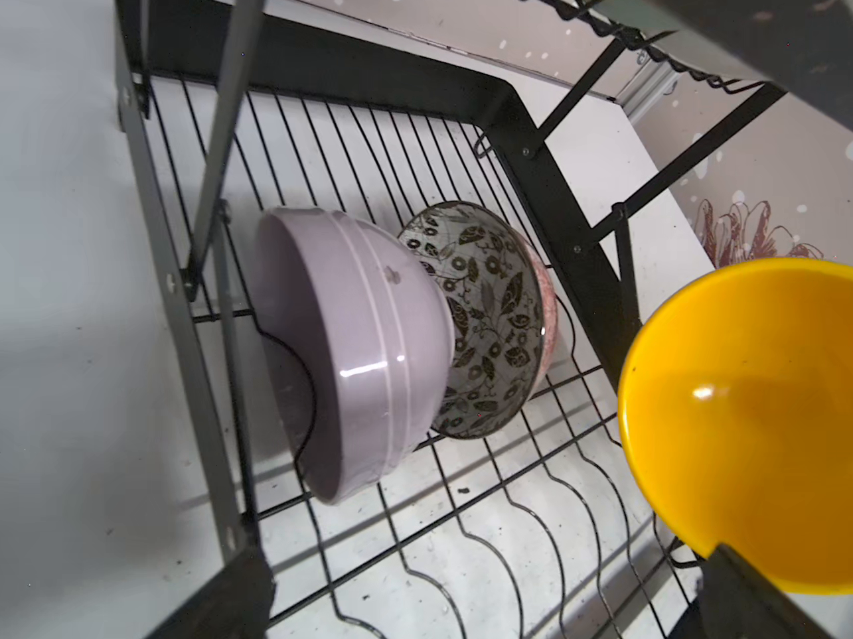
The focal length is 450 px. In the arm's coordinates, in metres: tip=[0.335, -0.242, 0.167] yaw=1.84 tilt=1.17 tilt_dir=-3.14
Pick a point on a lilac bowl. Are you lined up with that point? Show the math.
Lilac bowl: at (352, 348)
Going straight down, the gripper lands at: (296, 616)
Error right in the image ≈ -0.026 m, ignoring height (the point only appears right of the landing spot because of the viewpoint)
Error up in the image ≈ 0.061 m
Image right, in the arm's axes = (cos(yaw), sin(yaw)) = (cos(1.84), sin(1.84)) = (-0.266, 0.964)
Image up, in the arm's axes = (-sin(yaw), cos(yaw)) = (-0.964, -0.266)
Move = error right × image right + error up × image up = -0.026 × (-0.266, 0.964) + 0.061 × (-0.964, -0.266) = (-0.052, -0.041) m
Target = tip + move = (0.335, -0.242) + (-0.052, -0.041) = (0.283, -0.283) m
Distance to move = √((-0.052)² + (-0.041)²) = 0.066 m
Lined up (within 0.02 m)? 0.066 ≥ 0.02, so no
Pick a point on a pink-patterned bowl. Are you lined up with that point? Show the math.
Pink-patterned bowl: at (490, 321)
Going straight down, the gripper lands at: (296, 616)
Error right in the image ≈ 0.071 m
Error up in the image ≈ 0.144 m
Image right, in the arm's axes = (cos(yaw), sin(yaw)) = (cos(1.84), sin(1.84)) = (-0.266, 0.964)
Image up, in the arm's axes = (-sin(yaw), cos(yaw)) = (-0.964, -0.266)
Move = error right × image right + error up × image up = 0.071 × (-0.266, 0.964) + 0.144 × (-0.964, -0.266) = (-0.158, 0.030) m
Target = tip + move = (0.335, -0.242) + (-0.158, 0.030) = (0.177, -0.212) m
Distance to move = √((-0.158)² + 0.030²) = 0.161 m
Lined up (within 0.02 m)? 0.161 ≥ 0.02, so no
